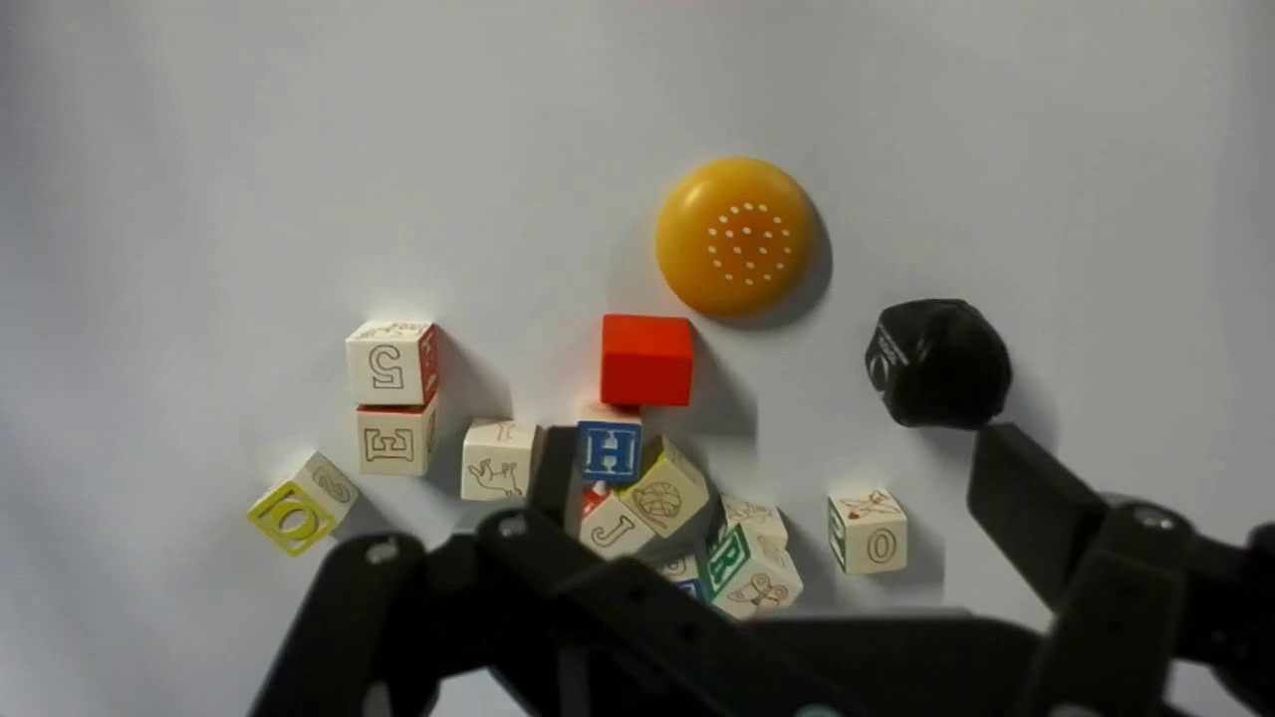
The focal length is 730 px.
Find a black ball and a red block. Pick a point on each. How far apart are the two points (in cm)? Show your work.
Black ball: pixel (936, 359), depth ≈ 30.1 cm
Red block: pixel (648, 359), depth ≈ 31.2 cm
Gap across the image ≈ 11.9 cm
Depth gap = 31.2 − 30.1 = 1.1 cm
Total distance = √(gap across the image² + depth gap²) = √(11.9² + 1.1²) = 12.0 cm
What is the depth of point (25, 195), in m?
0.311
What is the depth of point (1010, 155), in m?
0.320
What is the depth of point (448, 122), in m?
0.307
